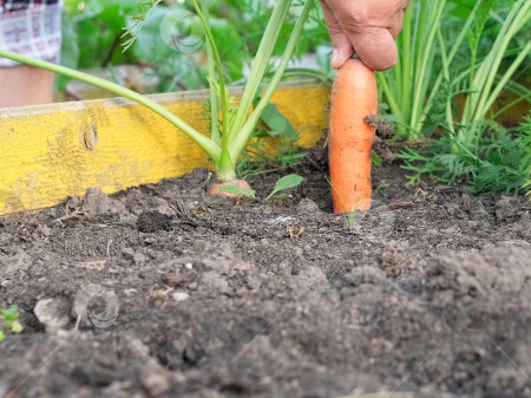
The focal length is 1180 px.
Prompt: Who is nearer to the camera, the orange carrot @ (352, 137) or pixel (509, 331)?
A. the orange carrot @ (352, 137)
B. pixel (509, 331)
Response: B.

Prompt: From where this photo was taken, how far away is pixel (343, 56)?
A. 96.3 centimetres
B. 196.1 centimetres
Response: A.

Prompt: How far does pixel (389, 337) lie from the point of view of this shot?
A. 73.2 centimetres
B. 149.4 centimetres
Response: A.

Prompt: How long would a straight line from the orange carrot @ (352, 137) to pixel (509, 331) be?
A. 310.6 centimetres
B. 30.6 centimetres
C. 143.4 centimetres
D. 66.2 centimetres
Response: B.

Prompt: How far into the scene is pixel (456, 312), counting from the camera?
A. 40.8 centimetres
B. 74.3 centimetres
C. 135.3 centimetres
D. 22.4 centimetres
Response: B.

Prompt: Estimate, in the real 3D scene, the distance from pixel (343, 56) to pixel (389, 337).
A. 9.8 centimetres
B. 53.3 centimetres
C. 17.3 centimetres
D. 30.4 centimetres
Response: D.

